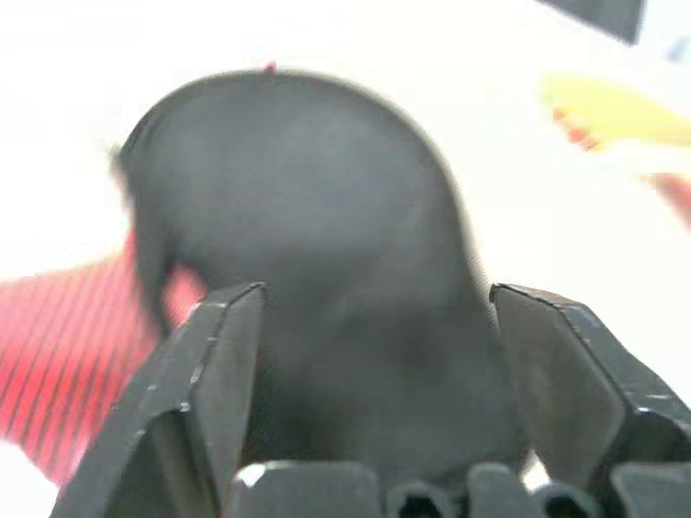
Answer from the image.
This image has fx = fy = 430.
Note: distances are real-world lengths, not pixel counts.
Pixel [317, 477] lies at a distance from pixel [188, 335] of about 3.1 centimeters.
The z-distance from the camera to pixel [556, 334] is 7.6 centimeters.
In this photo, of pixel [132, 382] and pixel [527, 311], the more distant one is pixel [527, 311].
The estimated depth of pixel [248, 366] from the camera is 8.6 centimeters.
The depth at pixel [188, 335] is 7.0 centimeters.
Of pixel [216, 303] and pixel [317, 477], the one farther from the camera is pixel [216, 303].
